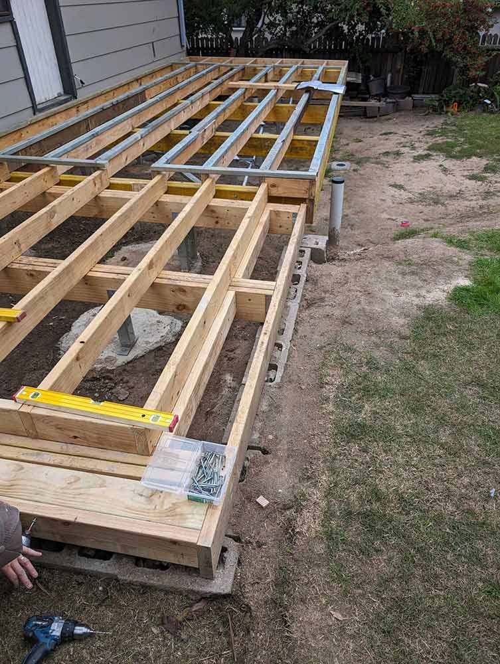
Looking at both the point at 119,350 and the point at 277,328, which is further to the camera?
the point at 119,350

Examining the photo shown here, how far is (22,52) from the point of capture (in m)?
5.98

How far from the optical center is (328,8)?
13.0m

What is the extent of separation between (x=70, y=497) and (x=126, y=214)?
8.42ft

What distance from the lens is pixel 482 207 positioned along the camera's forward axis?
23.6ft

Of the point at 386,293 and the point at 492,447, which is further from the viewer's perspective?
the point at 386,293

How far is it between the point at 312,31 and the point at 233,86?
8.00 m

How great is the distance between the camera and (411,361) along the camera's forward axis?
4.07 m

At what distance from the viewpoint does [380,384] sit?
3820mm

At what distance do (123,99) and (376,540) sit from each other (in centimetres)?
666

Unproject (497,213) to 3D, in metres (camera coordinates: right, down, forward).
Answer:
(3.56, -1.70, 6.88)

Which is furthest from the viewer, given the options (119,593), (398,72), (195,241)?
(398,72)

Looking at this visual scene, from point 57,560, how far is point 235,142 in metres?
4.48

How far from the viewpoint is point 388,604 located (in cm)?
240

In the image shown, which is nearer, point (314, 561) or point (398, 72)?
point (314, 561)

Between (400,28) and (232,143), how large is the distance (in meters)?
9.36

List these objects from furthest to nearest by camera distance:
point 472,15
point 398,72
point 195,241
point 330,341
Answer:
point 398,72 > point 472,15 > point 195,241 > point 330,341

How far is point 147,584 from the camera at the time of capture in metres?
2.41

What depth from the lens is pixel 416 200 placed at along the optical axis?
24.9 ft

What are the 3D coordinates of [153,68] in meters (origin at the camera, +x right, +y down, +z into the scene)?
(-1.91, -5.22, 9.48)

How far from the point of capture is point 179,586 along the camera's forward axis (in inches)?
93.7

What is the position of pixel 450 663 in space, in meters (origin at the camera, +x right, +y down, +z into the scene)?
(0.92, 1.52, 2.19)

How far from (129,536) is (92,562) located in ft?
1.44
